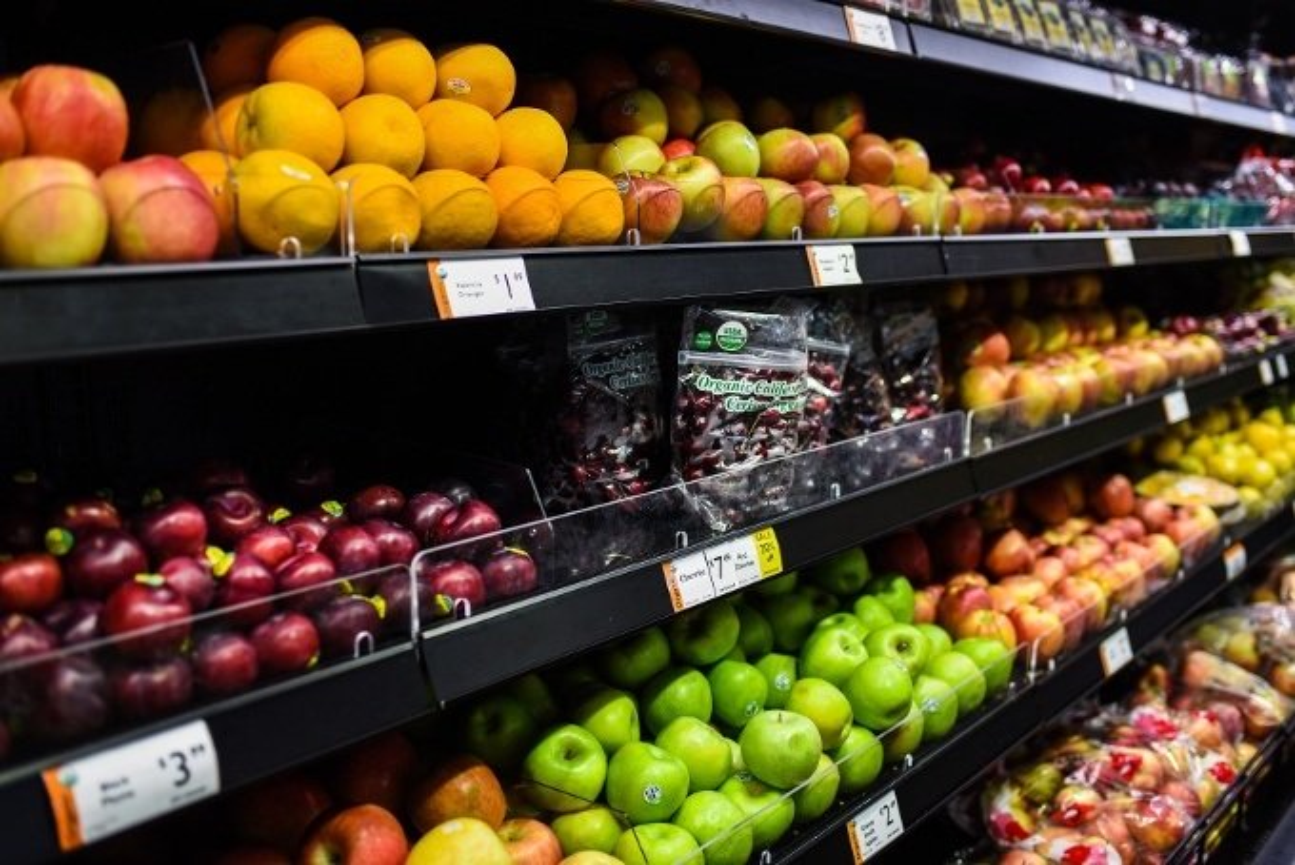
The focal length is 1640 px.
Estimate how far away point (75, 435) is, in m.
1.300
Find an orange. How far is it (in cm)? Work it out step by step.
Location: (292, 122)
Opposite edges: (239, 111), (345, 138)
Span in pixels = √((345 - 239)² + (138 - 111)²) = 109 px
Real span ≈ 7.5 cm
Depth = focal length × real span / span in pixels = 1640 × 7.5 / 109 = 112.8 cm
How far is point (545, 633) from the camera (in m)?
1.146
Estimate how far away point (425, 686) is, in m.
1.066
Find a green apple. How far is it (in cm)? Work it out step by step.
Location: (564, 770)
Opposite edges: (539, 806), (589, 732)
Span in pixels = √((589 - 539)² + (806 - 732)²) = 89 px
Real span ≈ 7.0 cm
Depth = focal length × real span / span in pixels = 1640 × 7.0 / 89 = 129.0 cm
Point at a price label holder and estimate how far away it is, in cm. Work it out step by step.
Location: (132, 784)
Opposite edges: (54, 814), (214, 751)
Span in pixels = √((214 - 54)² + (814 - 751)²) = 172 px
Real span ≈ 9.5 cm
Depth = focal length × real span / span in pixels = 1640 × 9.5 / 172 = 90.6 cm
